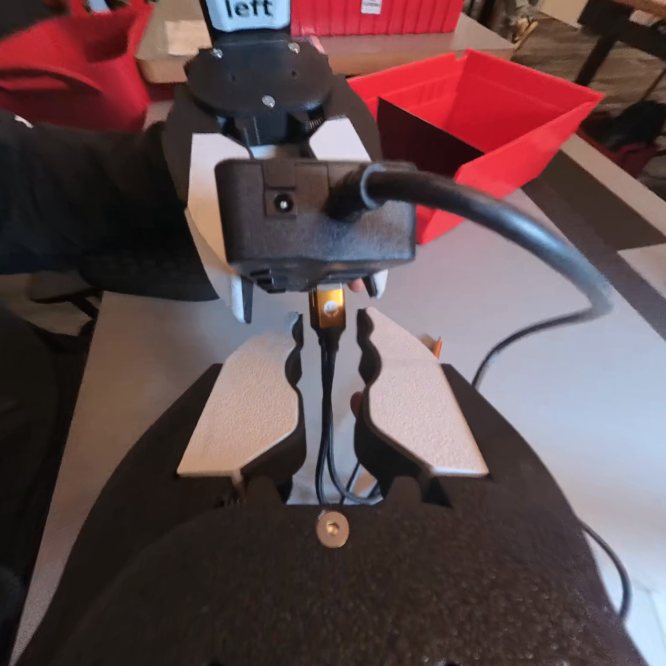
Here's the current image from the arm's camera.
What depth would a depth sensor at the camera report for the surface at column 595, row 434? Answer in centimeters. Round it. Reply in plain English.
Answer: It's 23 centimeters away.
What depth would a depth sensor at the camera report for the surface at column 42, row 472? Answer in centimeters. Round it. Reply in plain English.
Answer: It's 20 centimeters away.
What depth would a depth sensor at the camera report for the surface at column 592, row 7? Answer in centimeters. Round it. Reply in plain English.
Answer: It's 136 centimeters away.
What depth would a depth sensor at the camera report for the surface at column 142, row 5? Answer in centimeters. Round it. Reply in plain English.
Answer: It's 68 centimeters away.
